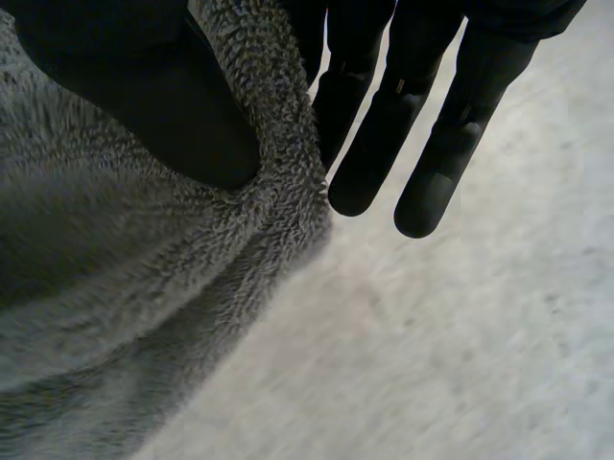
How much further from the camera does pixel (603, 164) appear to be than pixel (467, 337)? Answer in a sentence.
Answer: How much farther pixel (603, 164) is than pixel (467, 337) from the camera: 14.7 cm.
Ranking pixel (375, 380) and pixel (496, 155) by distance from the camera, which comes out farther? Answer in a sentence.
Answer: From the camera's viewpoint, the farther of pixel (375, 380) and pixel (496, 155) is pixel (496, 155).
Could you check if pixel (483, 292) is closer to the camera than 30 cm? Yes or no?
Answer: no
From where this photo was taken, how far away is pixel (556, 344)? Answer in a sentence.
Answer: In camera coordinates, pixel (556, 344) has a depth of 62.2 cm.
